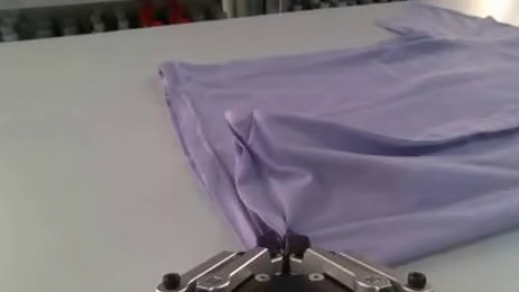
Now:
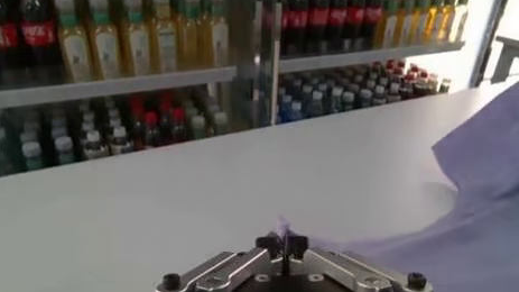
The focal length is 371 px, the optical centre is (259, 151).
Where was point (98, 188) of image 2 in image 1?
[67, 57]
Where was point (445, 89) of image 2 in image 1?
hidden
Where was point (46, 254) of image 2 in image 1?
[6, 103]
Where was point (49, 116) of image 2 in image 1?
[62, 25]
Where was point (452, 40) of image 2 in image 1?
out of view
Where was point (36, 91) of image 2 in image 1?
out of view
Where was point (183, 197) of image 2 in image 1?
[147, 67]
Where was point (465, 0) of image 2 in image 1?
out of view
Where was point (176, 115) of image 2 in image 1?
hidden
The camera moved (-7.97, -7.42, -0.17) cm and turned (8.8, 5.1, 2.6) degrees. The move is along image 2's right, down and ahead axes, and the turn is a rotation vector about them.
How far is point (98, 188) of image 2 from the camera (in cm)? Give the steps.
Same point in image 1: (67, 57)
Lens distortion: small
Corrected for the turn = (67, 57) rotated by (-8.8, -5.1, -2.6) degrees = (26, 122)
Disparity in x = 26 - 98 = -72 px
Pixels from centre = 26 - 259 = -233 px
Depth = (focal length * move right - pixels from centre * move ahead) / disparity = (371 * (-7.97) - (-233) * (-0.17)) / (-72) = (-2956.87 - 39.61) / (-72) = -2996.48 / (-72) = 41.6 cm
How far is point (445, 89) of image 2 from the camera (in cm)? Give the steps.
Same point in image 1: hidden, so can't triangulate
Depth by eye ~ 148.4 cm
